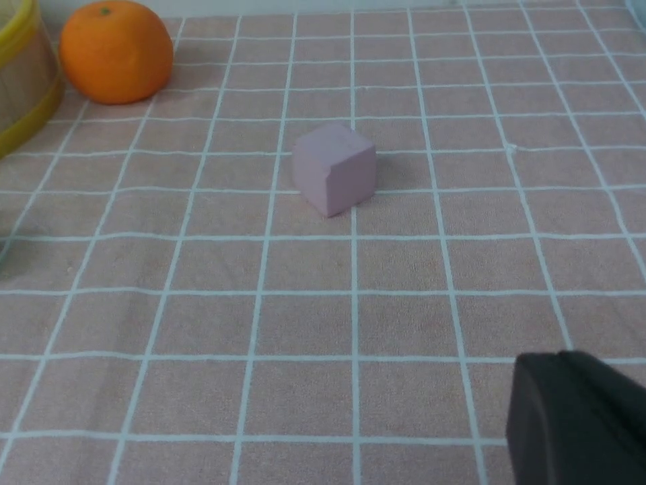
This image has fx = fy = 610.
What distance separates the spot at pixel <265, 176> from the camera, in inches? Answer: 15.2 in.
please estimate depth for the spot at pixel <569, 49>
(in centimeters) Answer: 49.0 cm.
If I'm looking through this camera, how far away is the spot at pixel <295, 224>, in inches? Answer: 13.9 in.
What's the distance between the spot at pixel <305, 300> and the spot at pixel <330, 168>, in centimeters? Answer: 7.4 cm.
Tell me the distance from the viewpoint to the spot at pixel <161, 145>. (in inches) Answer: 16.3 in.
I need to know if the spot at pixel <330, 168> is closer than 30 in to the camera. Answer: Yes.
